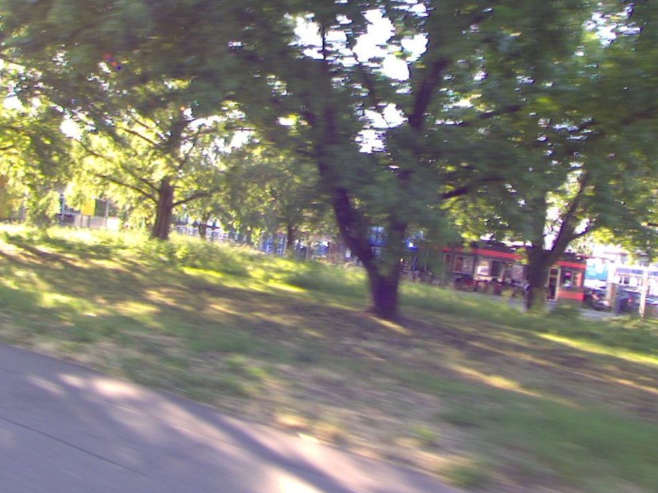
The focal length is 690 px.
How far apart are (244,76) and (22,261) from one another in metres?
9.04

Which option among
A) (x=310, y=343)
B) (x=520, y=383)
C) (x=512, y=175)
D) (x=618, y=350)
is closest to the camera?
(x=520, y=383)

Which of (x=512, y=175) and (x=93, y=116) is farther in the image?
(x=93, y=116)

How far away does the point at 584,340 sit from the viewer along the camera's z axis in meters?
13.5

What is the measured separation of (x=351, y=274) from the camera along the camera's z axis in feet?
68.3

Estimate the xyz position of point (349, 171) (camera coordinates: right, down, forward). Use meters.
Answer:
(0.28, -1.04, 10.06)

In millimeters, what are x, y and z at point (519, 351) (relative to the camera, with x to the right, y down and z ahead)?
(2901, 1556, 10802)

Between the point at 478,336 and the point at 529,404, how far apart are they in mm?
4922

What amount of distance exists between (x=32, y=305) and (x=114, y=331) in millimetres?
1965

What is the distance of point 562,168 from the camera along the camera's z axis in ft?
34.0

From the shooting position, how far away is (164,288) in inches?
545

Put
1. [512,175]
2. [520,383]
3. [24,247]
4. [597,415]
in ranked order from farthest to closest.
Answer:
[24,247], [512,175], [520,383], [597,415]

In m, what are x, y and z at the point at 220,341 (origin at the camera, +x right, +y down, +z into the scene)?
(-1.19, 1.01, 7.55)

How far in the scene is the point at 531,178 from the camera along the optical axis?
31.6 ft

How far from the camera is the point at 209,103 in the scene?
291 inches

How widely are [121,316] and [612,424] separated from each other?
234 inches

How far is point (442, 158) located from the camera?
1036 cm

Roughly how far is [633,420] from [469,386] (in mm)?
1602

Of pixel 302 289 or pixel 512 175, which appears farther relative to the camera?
pixel 302 289

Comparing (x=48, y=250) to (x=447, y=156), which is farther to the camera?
(x=48, y=250)

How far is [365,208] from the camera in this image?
31.6 ft

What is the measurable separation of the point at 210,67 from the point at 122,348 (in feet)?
10.0

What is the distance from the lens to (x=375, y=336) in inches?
412
